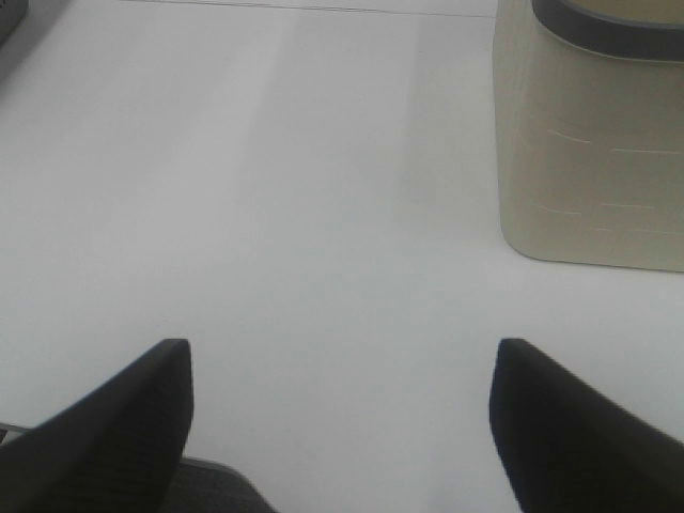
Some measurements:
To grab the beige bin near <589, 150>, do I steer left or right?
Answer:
Right.
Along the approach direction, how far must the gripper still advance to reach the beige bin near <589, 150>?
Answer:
217 millimetres.
